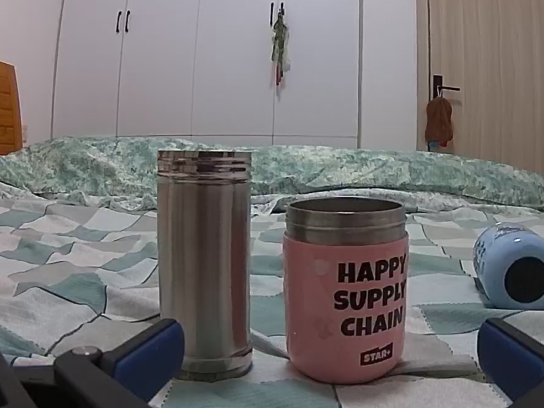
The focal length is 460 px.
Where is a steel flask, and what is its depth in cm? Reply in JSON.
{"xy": [205, 263], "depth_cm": 27.1}
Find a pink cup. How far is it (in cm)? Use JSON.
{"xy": [345, 288], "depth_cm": 27.0}
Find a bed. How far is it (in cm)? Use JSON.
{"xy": [26, 266], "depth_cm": 51.8}
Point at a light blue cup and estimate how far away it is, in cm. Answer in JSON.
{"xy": [518, 268], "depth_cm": 41.1}
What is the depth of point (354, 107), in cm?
233.6
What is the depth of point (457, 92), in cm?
235.4
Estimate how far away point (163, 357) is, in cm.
11.9
